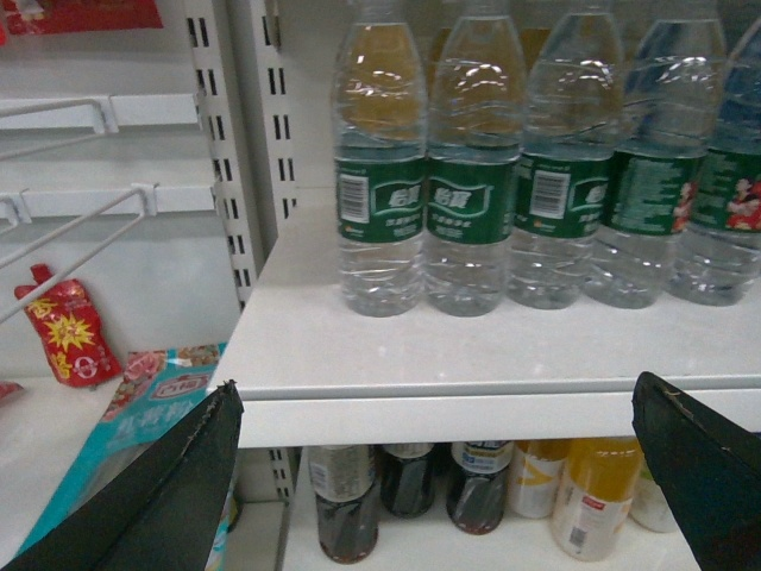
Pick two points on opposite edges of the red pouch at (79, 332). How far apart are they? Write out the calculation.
Real size ≈ 8.6 cm
Edges: (44, 349), (100, 323)
Size in pixels = sqrt((100 - 44)^2 + (349 - 323)^2) = 62 px
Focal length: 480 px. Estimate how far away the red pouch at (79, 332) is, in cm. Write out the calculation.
Distance from the camera = focal length * real size / size in pixels = 480 * 8.6 / 62 = 66.6 cm
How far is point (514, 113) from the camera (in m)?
0.294
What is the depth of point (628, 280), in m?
0.358
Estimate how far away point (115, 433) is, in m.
0.551
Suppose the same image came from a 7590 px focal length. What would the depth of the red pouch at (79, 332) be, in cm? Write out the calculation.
Distance from the camera = focal length * real size / size in pixels = 7590 * 8.6 / 62 = 1052.8 cm
